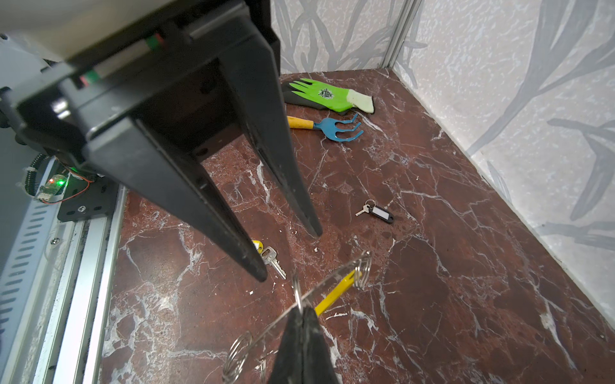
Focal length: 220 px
Input: How far back from the lens is pixel (538, 261) (m)?
Output: 0.382 m
Input: Is pixel (363, 101) nearer to the point the photo was taken from than pixel (447, 300)?
Output: nope
Input: In the actual world, pixel (521, 212) is how far from pixel (231, 315) (m)?
Output: 0.595 m
Input: Work out how far pixel (191, 343) is from the camera's viewpoint. (Unit: m)
Output: 0.271 m
Input: Would you say pixel (260, 265) lies more than 0.064 m from where the camera is?
Output: yep
Input: Less than 0.2 m from the camera: is that where pixel (521, 212) is?
Output: nope
Input: Need depth of pixel (231, 315) from the camera. (Unit: m)
Output: 0.291 m
